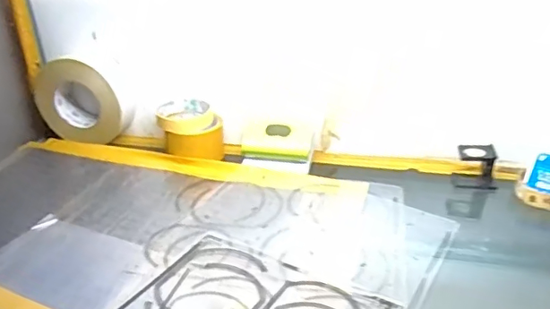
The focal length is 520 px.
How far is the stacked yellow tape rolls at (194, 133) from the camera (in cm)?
78.3
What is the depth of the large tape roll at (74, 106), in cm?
81.5
